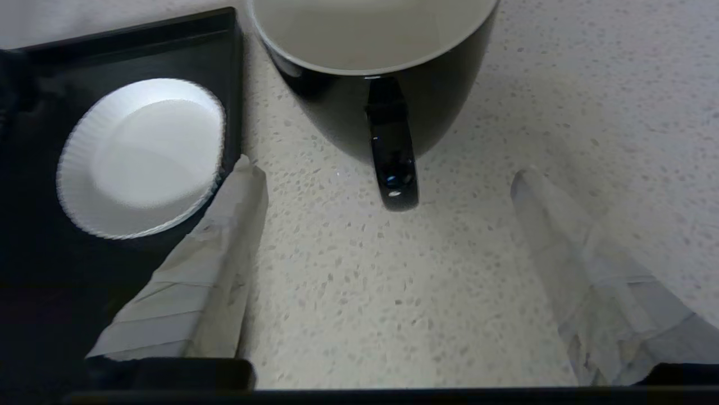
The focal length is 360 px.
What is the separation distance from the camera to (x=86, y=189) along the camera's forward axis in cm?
20.7

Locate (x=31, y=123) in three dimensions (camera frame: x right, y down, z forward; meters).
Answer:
(-0.220, -0.054, 0.235)

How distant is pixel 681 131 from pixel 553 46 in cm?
7.9

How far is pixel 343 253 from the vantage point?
177 millimetres

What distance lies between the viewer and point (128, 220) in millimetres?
198

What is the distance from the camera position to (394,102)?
119 mm

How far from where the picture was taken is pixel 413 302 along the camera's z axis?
0.17m

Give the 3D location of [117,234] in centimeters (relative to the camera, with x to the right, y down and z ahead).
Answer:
(-13.3, 1.7, 19.2)

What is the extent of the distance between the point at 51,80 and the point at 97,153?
3.40 inches

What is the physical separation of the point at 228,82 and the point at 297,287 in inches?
5.45

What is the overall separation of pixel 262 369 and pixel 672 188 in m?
0.21

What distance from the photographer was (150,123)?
0.22 meters

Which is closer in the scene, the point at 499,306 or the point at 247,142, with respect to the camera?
the point at 499,306

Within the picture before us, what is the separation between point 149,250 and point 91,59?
0.16 metres

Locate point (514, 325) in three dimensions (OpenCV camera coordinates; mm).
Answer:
(67, 54, 158)

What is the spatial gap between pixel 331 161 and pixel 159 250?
0.348 ft

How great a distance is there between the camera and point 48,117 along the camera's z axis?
235 mm

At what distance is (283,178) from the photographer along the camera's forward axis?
0.20 meters

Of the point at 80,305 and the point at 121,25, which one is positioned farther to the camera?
the point at 121,25

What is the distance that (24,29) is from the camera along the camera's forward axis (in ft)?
0.90

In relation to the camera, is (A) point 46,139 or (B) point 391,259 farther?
(A) point 46,139
